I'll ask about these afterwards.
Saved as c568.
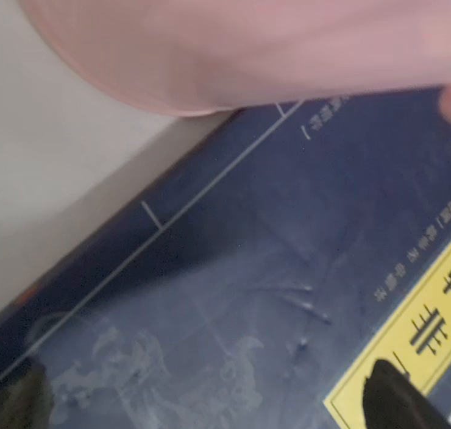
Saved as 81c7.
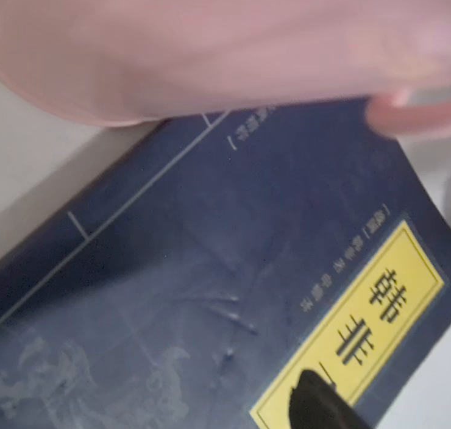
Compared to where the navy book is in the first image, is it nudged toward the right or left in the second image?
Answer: left
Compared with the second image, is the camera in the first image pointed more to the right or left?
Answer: left
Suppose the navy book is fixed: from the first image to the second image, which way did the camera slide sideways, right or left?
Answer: right
